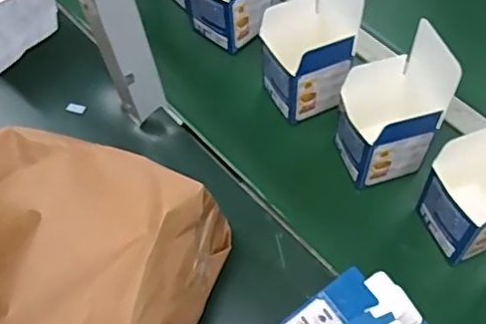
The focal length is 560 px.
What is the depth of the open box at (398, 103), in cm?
62.4
